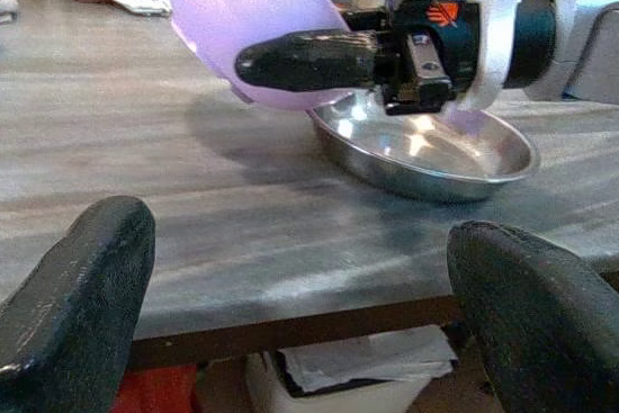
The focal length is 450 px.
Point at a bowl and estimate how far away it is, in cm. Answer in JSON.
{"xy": [451, 155], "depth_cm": 32.6}
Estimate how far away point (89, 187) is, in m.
0.233
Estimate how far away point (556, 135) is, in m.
0.425
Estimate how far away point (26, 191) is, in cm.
22.1
